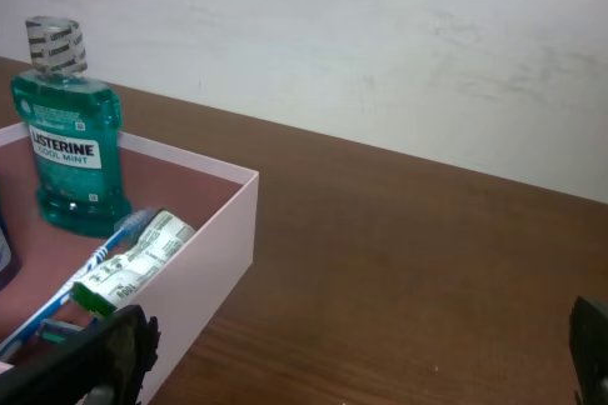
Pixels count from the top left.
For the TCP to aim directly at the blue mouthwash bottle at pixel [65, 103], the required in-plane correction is 20.1 centimeters left and 0.1 centimeters up.
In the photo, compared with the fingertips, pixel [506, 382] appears lower.
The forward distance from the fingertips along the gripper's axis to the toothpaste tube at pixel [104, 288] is 13.3 centimeters.
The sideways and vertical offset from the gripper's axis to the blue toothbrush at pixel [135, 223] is 17.4 centimeters left and 10.2 centimeters down.
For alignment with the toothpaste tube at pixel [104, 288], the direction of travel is left.
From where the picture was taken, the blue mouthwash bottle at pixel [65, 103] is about 28.8 centimeters away.
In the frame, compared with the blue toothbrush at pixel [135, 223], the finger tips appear lower.
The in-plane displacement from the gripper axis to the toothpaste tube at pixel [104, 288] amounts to 15.5 centimeters left and 10.0 centimeters down.
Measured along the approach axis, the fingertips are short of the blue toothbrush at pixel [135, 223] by 21.7 centimeters.
